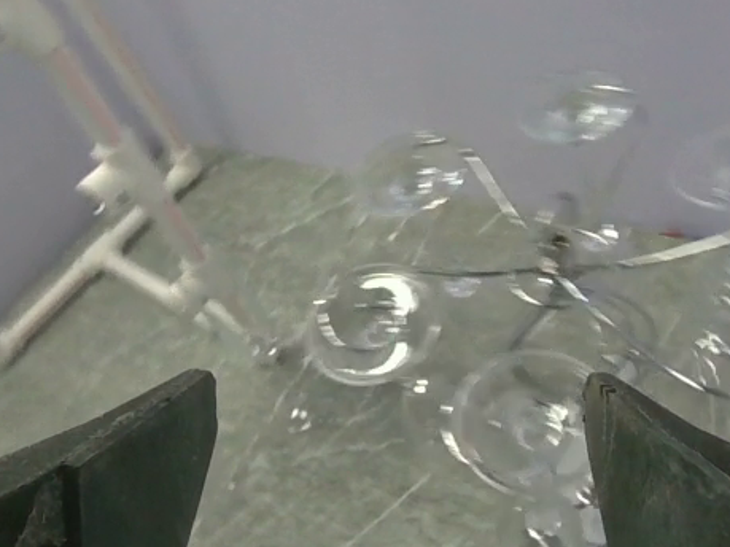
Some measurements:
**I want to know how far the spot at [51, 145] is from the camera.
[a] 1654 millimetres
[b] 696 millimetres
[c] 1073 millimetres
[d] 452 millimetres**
[c]

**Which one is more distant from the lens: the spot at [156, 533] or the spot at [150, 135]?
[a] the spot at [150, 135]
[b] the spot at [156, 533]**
[a]

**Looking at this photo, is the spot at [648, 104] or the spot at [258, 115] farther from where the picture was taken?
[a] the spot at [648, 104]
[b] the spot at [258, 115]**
[b]

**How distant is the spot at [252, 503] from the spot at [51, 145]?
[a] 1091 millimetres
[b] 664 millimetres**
[b]

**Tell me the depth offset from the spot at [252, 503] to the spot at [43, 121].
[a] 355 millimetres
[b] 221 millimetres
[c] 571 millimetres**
[a]

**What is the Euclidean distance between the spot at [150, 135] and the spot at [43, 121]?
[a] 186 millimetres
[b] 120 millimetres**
[a]

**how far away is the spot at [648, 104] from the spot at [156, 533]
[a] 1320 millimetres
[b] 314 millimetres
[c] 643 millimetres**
[c]

